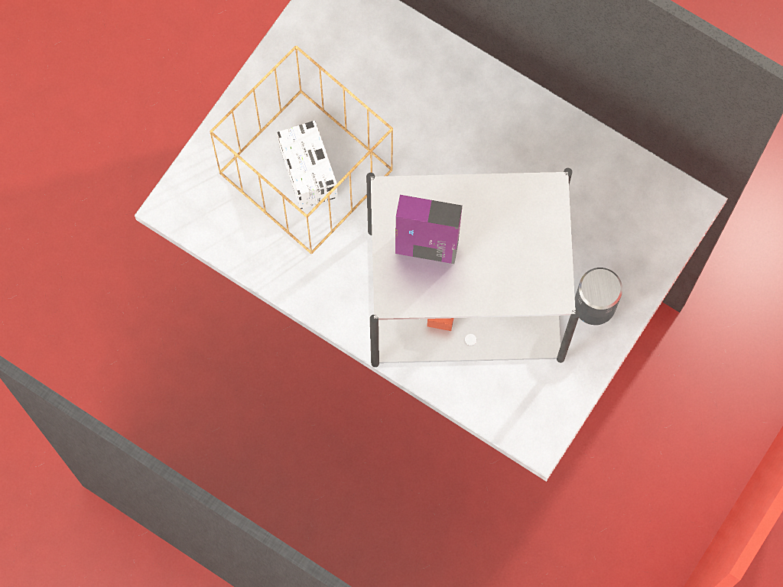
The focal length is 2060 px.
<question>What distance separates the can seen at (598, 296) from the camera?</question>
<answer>346 centimetres</answer>
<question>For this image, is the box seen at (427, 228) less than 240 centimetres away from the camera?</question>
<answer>no</answer>
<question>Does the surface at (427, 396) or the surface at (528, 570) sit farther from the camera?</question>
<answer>the surface at (528, 570)</answer>
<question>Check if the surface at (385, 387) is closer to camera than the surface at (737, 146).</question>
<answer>no</answer>
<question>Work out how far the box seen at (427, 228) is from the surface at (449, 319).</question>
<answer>40 centimetres</answer>
